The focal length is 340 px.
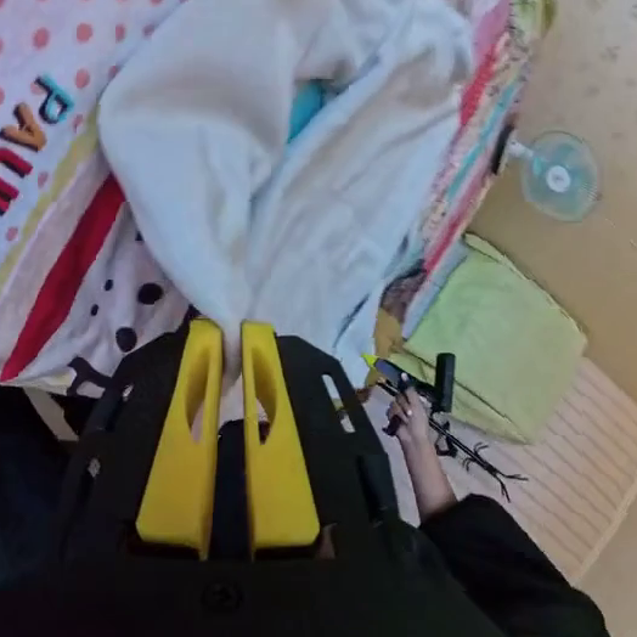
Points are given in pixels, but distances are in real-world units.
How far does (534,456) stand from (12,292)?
2.799 m

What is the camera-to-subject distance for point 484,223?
77.53 inches

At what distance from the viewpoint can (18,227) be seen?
119 mm

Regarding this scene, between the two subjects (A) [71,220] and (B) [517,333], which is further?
(B) [517,333]

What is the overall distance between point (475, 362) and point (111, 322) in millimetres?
2145

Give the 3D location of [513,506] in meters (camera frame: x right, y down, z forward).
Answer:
(1.440, 1.260, 2.042)

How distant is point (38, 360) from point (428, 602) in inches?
9.47

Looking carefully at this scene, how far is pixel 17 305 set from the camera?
139 millimetres

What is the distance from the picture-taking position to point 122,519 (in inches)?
2.10

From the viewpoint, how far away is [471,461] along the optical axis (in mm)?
2128

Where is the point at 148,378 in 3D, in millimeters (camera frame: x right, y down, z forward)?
(-46, 17, 85)

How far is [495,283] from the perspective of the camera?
2061 millimetres

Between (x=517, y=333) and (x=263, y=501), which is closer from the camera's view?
(x=263, y=501)

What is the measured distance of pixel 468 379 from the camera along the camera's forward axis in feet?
6.617

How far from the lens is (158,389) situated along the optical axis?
0.083m

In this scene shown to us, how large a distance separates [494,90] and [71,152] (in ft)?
3.307

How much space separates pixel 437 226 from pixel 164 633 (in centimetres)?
100.7

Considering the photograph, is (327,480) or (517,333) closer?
(327,480)

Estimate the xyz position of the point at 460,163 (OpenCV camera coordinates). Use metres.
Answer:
(0.368, -0.380, 0.792)

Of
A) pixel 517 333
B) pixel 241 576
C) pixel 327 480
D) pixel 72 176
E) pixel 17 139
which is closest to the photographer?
pixel 241 576

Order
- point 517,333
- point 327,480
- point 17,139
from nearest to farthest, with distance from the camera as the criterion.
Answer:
1. point 327,480
2. point 17,139
3. point 517,333

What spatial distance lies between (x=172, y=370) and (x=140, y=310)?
165 mm

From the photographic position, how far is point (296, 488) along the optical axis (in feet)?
0.227
